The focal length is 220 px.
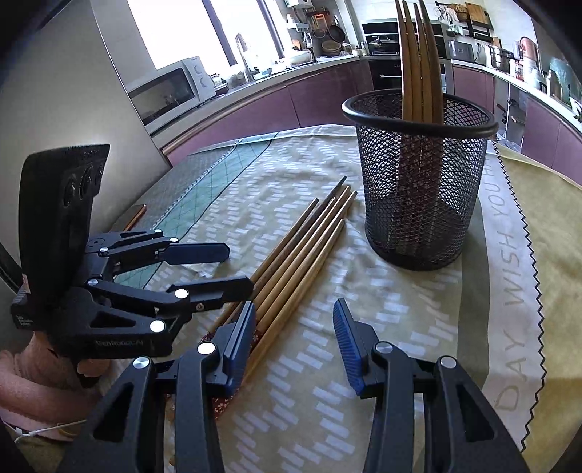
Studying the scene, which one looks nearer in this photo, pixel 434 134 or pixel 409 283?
pixel 434 134

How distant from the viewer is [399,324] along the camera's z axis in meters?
0.11

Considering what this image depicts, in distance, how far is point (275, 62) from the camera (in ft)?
4.70

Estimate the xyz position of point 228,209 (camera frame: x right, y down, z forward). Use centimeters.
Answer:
(-7.1, -4.8, 24.5)

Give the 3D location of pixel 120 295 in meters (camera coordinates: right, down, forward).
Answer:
(-0.094, 0.024, 0.095)

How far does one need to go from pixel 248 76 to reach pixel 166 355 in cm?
170.5

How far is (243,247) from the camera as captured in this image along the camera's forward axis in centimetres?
19.6

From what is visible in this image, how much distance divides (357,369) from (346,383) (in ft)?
0.14

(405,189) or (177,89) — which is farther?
(177,89)

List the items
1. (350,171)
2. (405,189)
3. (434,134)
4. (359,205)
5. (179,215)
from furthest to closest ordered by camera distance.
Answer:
(179,215) > (350,171) > (359,205) > (405,189) > (434,134)

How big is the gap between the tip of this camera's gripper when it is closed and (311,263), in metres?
0.04

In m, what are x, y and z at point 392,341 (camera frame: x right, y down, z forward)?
(0.055, 0.049, 0.107)

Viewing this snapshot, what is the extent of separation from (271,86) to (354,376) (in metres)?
1.10

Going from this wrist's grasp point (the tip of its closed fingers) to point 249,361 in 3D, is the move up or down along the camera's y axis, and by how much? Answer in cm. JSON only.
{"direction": "down", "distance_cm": 3.1}

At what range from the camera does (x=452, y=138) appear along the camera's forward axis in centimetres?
6.2

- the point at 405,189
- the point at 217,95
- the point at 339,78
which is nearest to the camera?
the point at 405,189

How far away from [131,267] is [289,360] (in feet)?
0.45

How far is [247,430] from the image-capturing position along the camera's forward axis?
0.10 meters

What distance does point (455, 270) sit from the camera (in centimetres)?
12.1

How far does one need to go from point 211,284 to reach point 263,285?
4.2cm

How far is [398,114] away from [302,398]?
0.19m

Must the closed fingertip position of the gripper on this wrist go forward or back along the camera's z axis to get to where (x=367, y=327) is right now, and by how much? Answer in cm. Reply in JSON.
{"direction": "back", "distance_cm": 3.6}

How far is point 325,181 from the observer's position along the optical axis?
22.4 cm

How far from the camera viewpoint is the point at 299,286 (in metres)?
0.15

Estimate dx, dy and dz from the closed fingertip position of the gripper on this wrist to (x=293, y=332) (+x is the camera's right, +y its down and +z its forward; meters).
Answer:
(0.000, 0.013, 0.003)

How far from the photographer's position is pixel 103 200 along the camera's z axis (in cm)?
37.0

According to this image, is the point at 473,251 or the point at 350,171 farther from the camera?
the point at 350,171
